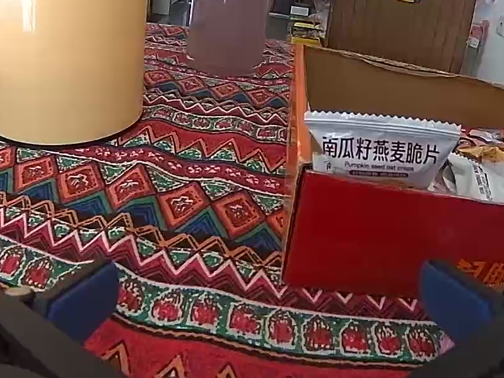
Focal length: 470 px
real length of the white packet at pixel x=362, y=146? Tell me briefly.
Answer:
Roughly 2.2 in.
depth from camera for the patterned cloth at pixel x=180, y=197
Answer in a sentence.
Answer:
I'd estimate 11.5 in.
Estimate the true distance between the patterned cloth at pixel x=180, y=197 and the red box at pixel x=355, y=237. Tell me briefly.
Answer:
About 4.9 in, straight-line.
